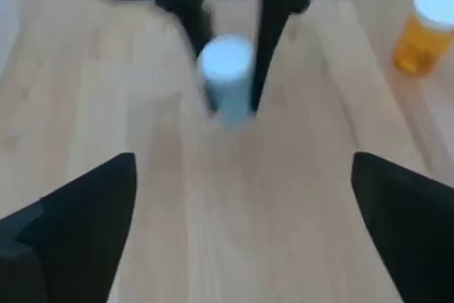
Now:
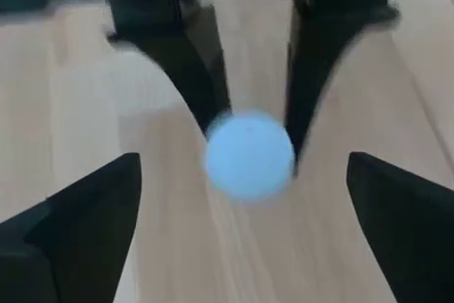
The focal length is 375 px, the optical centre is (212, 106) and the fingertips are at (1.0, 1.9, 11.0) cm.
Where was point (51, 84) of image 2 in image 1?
[83, 74]
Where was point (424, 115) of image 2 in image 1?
[350, 133]
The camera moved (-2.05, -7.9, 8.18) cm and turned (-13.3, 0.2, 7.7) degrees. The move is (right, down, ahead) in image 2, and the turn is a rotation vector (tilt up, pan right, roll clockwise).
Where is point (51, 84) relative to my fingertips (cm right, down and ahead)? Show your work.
In image 1: (83, 74)
Lens distortion: small
Corrected for the turn = (83, 74) rotated by (13.3, -0.2, -7.7) degrees = (67, 2)
Parallax in y = 2 - 84 = -82 px
Pixels from centre = 2 - 106 = -104 px
Depth = (focal length * move down - pixels from centre * move ahead) / parallax = (375 * (-7.9) - (-104) * 8.18) / (-82) = (-2962.5 - (-850.72)) / (-82) = -2111.78 / (-82) = 25.8 cm
Right of the camera = (x - centre x) * depth / focal length = (51 - 212) * 25.8 / 375 = -11.1 cm
Down from the camera = (y - centre y) * depth / focal length = (84 - 106) * 25.8 / 375 = -1.5 cm
Offset = (right, down, depth) - fingertips = (-11.1, -1.5, 25.8) - (1.0, 1.9, 11.0) = (-12.1, -3.4, 14.8) cm
Would closing now pinch that exact spot? no
